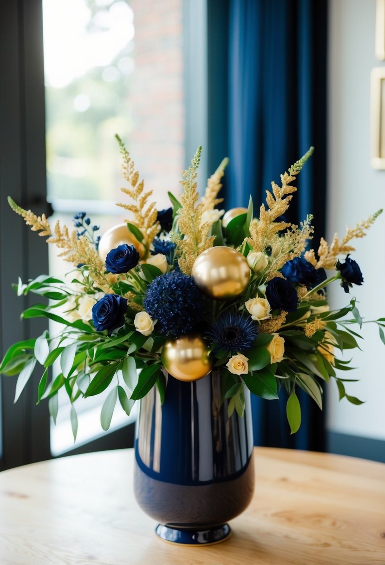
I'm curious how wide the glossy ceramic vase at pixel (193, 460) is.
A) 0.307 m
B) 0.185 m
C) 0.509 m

B

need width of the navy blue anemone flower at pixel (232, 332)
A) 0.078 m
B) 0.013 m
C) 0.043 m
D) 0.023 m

A

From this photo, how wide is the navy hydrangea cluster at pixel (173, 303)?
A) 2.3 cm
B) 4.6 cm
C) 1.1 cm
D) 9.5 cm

D

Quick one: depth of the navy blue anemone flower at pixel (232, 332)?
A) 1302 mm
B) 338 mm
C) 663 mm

A

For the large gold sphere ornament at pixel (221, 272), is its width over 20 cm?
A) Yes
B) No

B

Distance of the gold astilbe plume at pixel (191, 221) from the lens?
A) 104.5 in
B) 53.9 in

B

